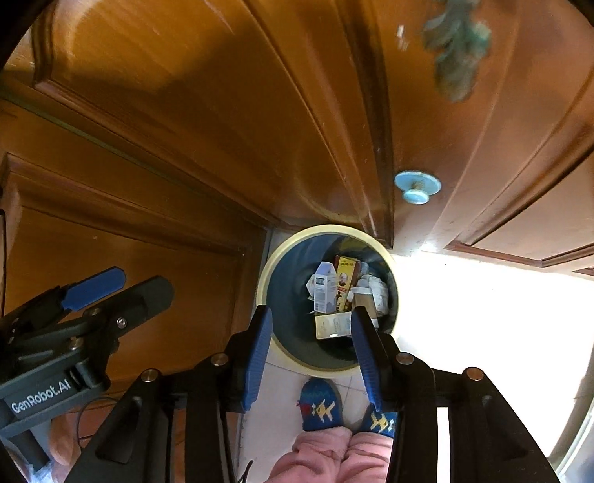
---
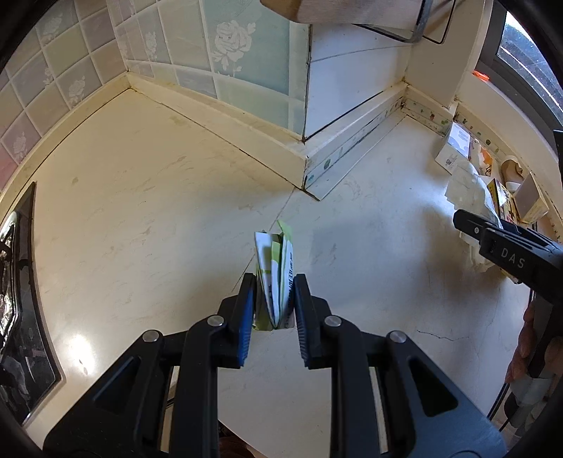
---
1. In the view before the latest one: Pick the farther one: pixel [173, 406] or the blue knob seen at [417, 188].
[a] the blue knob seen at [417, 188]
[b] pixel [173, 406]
a
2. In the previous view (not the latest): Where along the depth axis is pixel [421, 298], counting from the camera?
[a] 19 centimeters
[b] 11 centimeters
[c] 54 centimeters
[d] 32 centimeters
c
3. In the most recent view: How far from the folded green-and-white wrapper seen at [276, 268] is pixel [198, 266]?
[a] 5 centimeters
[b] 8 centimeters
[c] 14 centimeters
b
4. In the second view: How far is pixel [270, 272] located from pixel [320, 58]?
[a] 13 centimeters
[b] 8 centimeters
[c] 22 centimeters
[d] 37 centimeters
a
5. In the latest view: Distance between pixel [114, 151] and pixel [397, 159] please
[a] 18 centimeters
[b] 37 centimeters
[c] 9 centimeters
b
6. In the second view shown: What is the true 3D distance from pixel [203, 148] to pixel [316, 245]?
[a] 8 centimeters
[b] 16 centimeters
b
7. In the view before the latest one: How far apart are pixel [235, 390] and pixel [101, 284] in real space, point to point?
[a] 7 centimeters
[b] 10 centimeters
a
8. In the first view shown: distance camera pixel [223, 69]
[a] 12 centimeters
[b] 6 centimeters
a
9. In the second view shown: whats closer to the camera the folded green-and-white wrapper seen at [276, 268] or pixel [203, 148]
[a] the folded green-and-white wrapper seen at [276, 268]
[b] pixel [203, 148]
a
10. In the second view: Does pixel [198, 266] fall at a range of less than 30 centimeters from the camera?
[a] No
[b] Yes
b
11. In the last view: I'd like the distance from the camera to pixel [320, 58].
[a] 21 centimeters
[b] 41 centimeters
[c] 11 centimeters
c
